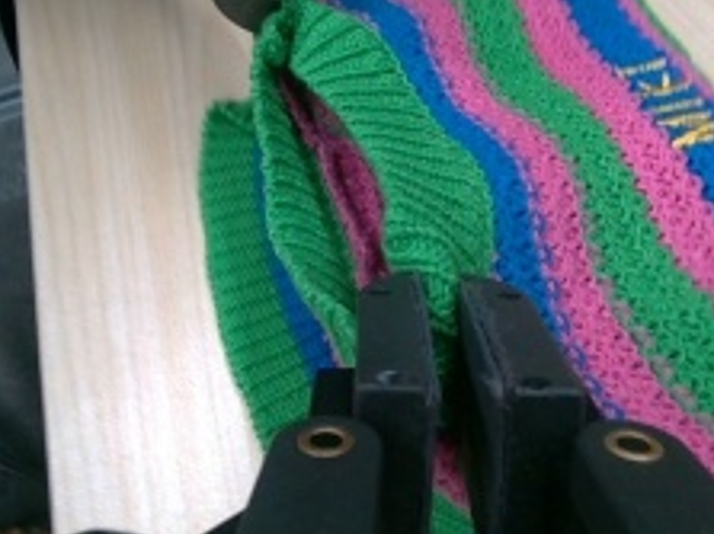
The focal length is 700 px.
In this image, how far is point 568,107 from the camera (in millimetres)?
172

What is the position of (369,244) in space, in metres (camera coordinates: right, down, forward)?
(0.003, -0.004, 0.134)

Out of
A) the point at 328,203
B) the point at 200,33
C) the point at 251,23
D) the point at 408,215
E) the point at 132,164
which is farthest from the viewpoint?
the point at 200,33

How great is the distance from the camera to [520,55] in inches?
7.32

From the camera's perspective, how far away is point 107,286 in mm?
193

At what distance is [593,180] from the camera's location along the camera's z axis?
14.5 centimetres

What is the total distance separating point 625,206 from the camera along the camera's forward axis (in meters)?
0.139

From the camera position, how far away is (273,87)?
6.30 inches

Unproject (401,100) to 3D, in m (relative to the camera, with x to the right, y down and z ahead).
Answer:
(0.009, -0.034, 0.143)

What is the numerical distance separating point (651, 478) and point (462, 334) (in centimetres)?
3.4

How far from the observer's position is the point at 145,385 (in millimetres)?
174

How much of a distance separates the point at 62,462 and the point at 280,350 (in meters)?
0.065

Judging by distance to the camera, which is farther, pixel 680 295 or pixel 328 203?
pixel 328 203

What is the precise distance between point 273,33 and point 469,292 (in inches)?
3.55

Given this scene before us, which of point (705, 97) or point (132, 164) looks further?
point (132, 164)

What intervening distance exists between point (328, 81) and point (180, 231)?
0.239ft

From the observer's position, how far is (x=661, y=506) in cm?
5.8

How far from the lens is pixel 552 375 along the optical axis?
0.239 feet

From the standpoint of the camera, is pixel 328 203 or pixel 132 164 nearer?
pixel 328 203

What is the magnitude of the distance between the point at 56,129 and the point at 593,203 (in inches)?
6.97

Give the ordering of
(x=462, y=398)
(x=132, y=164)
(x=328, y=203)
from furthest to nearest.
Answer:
1. (x=132, y=164)
2. (x=328, y=203)
3. (x=462, y=398)

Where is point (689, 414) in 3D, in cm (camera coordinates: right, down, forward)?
(4.8, 2.1, 9.9)

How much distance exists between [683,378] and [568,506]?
4.5 cm
